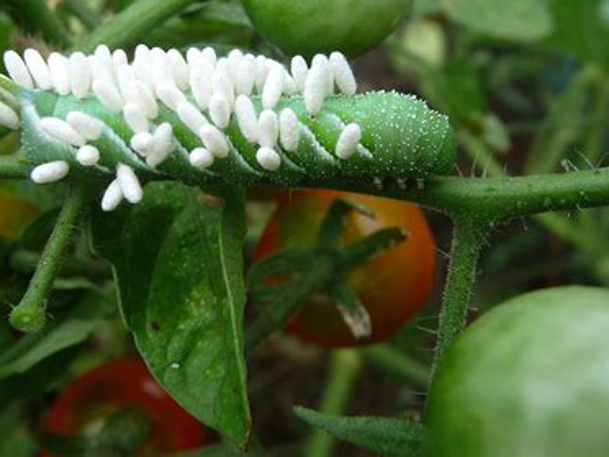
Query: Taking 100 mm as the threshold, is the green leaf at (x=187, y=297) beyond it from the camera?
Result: yes
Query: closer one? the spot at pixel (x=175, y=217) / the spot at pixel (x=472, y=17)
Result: spot at pixel (x=175, y=217)
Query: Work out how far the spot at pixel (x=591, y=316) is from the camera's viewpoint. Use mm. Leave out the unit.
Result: 155
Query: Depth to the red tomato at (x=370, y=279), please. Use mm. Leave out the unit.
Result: 222
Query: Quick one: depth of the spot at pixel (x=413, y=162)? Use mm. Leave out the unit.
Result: 174
